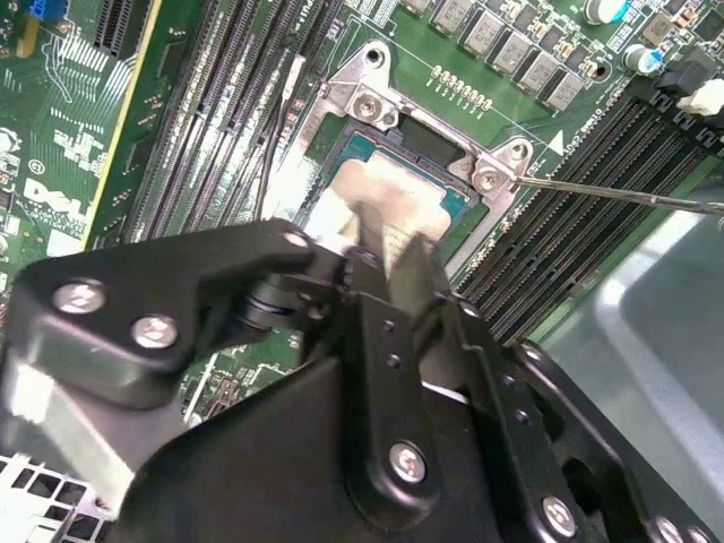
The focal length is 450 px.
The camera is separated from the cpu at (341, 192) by 15.0 cm.
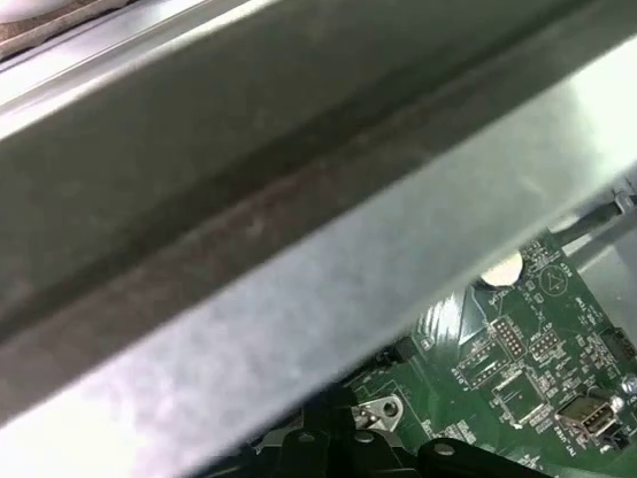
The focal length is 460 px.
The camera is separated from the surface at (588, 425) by 17.1 cm.
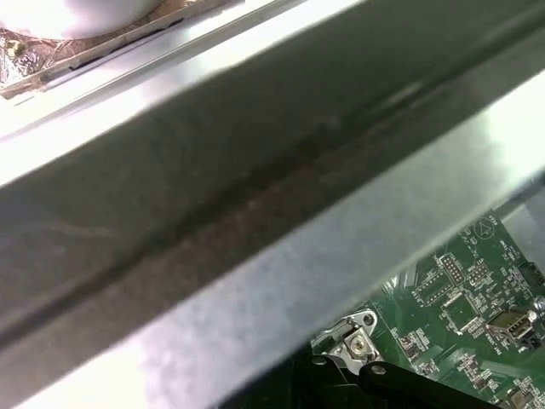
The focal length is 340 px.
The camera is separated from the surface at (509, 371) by 17.9 cm.
